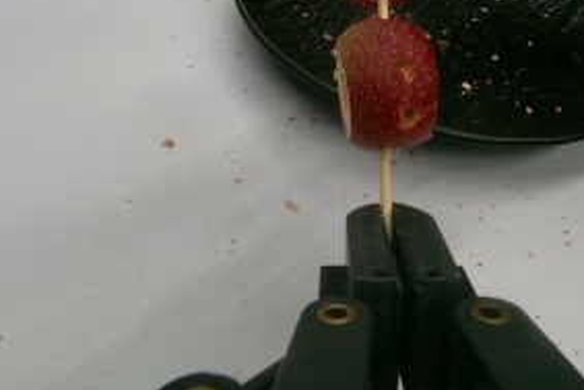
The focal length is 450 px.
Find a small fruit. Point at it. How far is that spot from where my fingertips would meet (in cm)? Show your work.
Where the fingertips would meet: at (377, 246), depth ≈ 11.4 cm
Small fruit: at (384, 56), depth ≈ 9.2 cm
Ahead = object depth - fingertip depth = 9.2 - 11.4 = -2.2 cm
Right of the fingertips ≈ 0.0 cm
Down from the fingertips ≈ -4.0 cm
Straight-line distance = √(ahead² + right² + down²) = √((-2.2)² + 0.0² + (-4.0)²) = 4.6 cm
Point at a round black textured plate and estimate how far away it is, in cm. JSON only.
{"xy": [543, 52], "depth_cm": 22.8}
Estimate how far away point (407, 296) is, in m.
0.082
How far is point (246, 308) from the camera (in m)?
0.136
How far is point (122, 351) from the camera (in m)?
0.124
